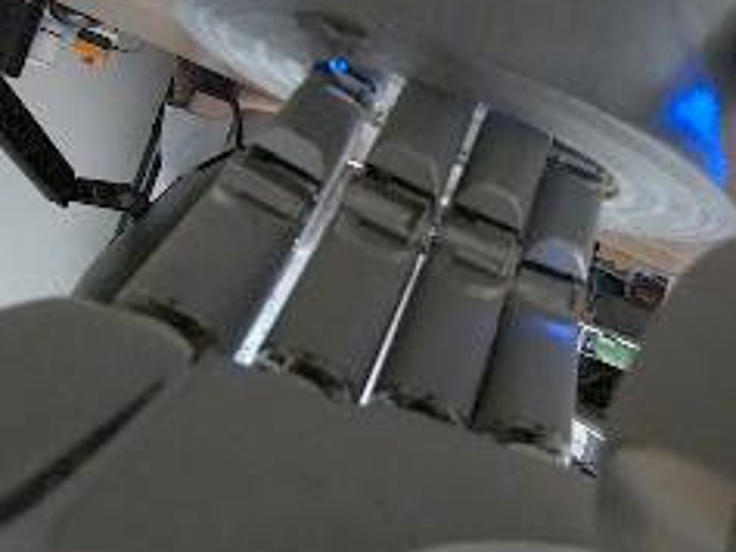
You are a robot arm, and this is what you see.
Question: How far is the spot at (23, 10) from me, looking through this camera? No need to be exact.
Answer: about 69cm

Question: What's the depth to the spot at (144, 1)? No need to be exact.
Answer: about 49cm

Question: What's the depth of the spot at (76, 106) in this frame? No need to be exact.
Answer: about 239cm

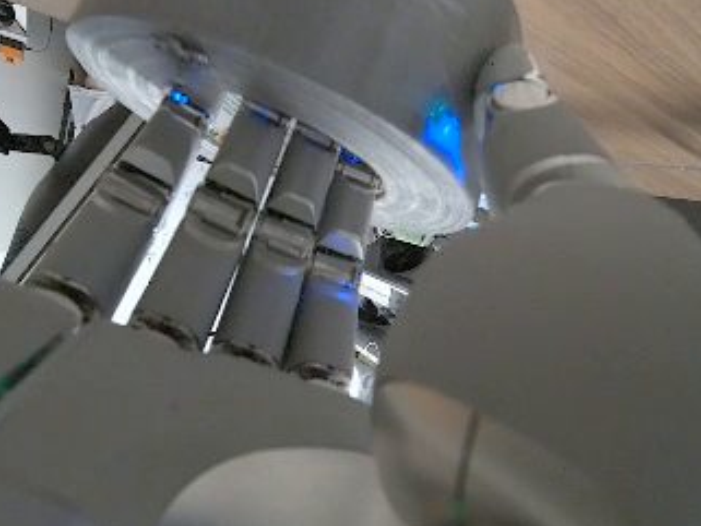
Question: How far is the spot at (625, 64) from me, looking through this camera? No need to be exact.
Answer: about 33cm

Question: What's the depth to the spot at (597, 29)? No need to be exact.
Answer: about 29cm

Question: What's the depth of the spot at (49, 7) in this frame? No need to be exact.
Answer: about 52cm

